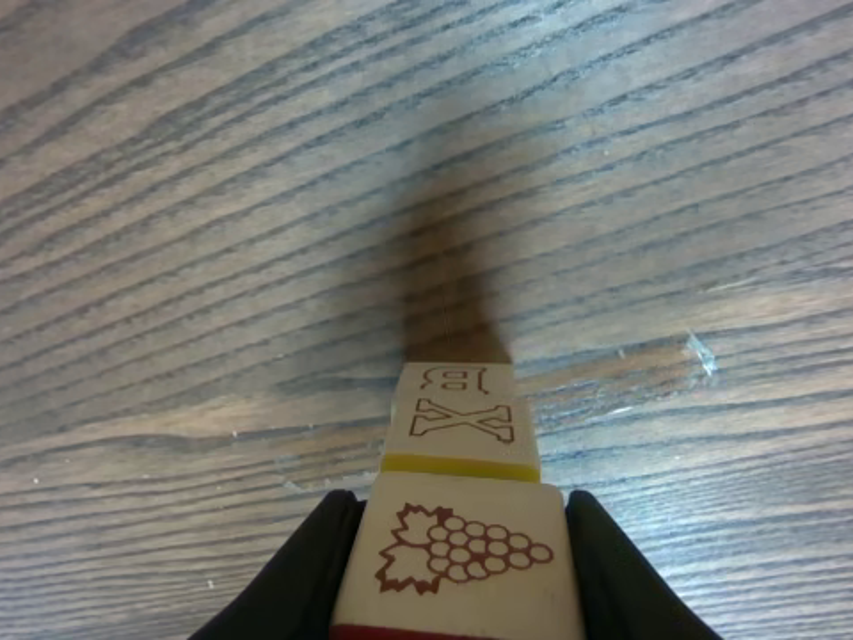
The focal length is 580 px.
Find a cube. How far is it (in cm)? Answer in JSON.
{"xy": [461, 562], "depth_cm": 7.7}
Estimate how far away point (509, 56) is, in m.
0.14
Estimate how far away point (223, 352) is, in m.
0.17
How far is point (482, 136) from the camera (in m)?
0.15
